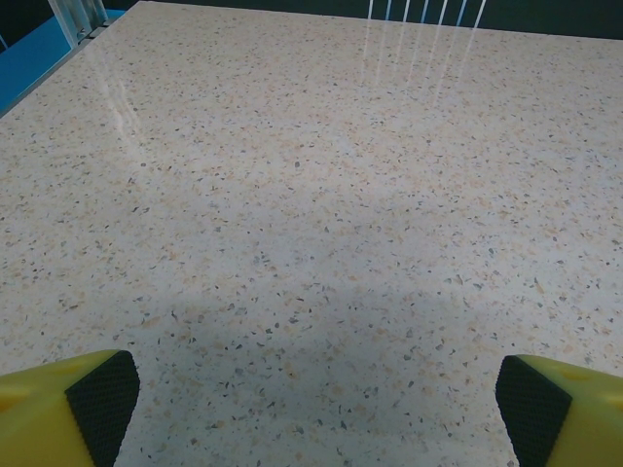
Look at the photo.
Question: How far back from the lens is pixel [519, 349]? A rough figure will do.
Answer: 17 cm

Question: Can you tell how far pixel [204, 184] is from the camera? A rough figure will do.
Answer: 23 cm

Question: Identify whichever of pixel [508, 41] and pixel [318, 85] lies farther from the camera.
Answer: Pixel [508, 41]

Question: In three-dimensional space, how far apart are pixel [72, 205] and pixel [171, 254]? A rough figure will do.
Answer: 8 cm

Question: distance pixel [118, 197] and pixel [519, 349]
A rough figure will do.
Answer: 23 cm

